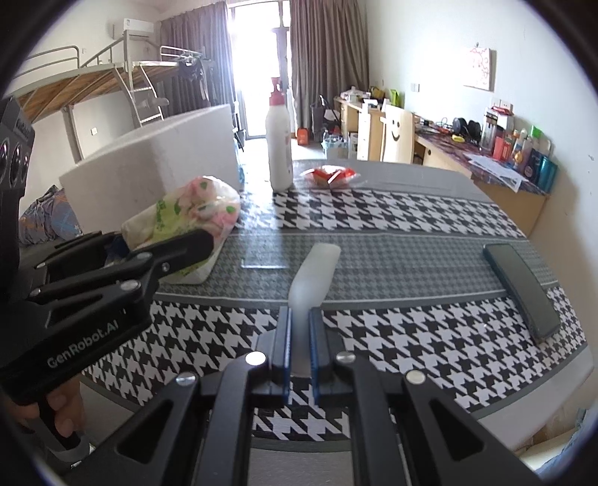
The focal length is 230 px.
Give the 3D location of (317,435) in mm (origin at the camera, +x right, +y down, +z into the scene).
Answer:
(12, 126, 122)

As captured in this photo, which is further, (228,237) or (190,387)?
(228,237)

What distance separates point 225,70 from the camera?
8.329 feet

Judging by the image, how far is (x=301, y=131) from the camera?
3.018 m

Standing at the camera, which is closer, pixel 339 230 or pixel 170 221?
pixel 170 221

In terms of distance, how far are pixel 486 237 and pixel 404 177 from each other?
0.217m

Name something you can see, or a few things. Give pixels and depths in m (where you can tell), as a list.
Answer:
- houndstooth tablecloth (392,336): 0.180 m
- white foam box (156,164): 0.137 m
- soft white strip (314,273): 0.147 m
- dark phone (521,288)

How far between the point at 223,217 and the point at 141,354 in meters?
0.160

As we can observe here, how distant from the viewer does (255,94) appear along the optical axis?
118.06 inches

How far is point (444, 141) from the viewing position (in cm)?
79.0

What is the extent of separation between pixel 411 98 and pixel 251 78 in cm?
254.7

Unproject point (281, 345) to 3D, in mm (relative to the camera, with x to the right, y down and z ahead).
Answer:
(-7, 37, 89)

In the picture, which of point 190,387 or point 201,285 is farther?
point 201,285

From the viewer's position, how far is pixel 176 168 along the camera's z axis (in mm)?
163

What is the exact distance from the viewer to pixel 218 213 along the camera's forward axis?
0.428 ft

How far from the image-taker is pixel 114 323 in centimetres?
5.7

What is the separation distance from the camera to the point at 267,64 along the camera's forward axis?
267.1 centimetres

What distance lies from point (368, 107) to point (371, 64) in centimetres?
200.3
